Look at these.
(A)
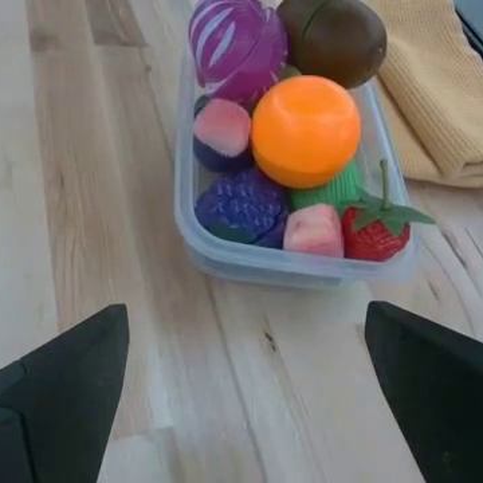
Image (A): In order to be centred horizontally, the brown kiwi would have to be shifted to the left.
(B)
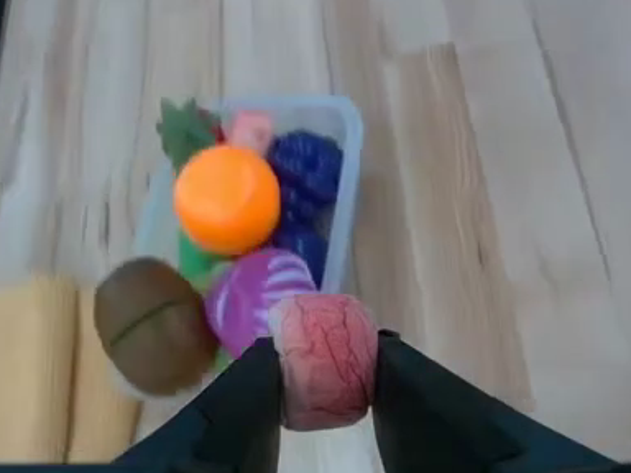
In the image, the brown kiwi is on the left.
